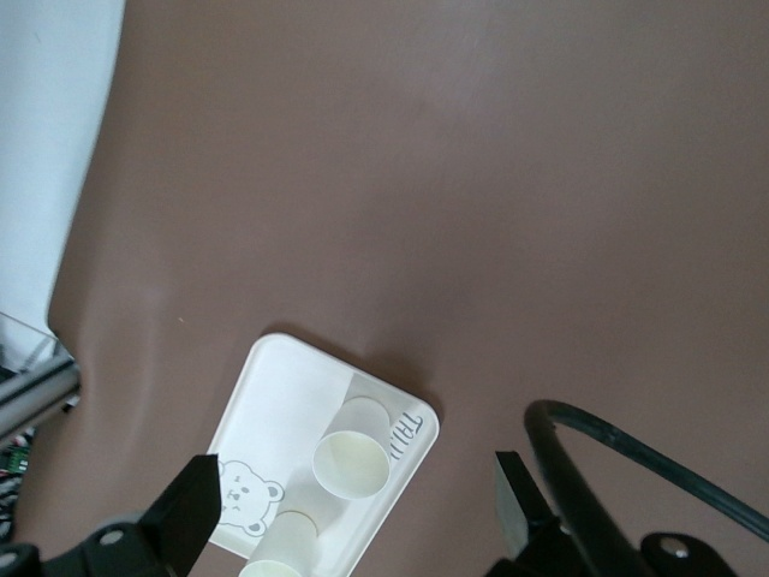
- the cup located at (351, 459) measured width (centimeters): 7.0
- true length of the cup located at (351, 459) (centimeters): 9.7
